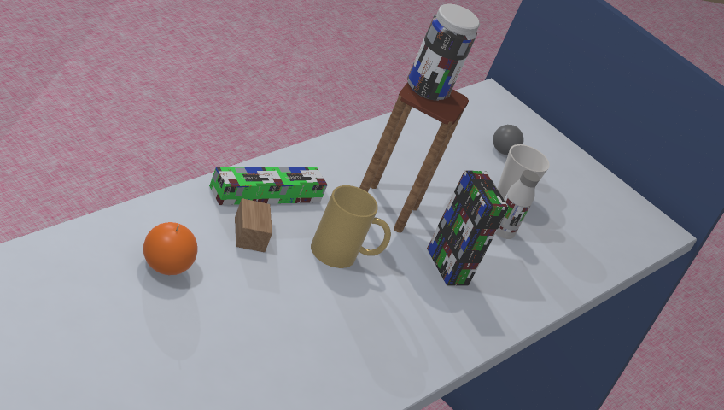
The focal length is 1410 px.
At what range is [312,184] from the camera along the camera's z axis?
226.5 cm

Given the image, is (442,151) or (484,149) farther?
(484,149)

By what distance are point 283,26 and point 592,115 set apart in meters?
1.68

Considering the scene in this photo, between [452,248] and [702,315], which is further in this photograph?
[702,315]

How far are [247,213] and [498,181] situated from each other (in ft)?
1.88

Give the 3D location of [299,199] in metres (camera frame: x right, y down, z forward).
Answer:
(-0.101, -0.009, 2.275)

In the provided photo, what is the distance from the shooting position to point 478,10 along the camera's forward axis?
4.70 metres

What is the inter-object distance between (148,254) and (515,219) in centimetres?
67.5

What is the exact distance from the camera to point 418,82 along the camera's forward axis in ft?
7.20

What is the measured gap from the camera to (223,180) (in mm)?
2193

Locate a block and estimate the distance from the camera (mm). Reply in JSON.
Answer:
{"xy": [253, 225], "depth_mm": 2129}

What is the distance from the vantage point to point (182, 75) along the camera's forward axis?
3.80 metres

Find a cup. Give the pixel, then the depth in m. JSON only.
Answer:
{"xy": [520, 164], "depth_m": 2.438}

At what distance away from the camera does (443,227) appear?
7.406 ft

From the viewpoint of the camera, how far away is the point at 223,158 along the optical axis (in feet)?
11.71

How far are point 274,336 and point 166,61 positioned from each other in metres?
1.95

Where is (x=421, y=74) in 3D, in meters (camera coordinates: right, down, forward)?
(0.092, -0.202, 2.186)

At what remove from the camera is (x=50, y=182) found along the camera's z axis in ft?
10.72
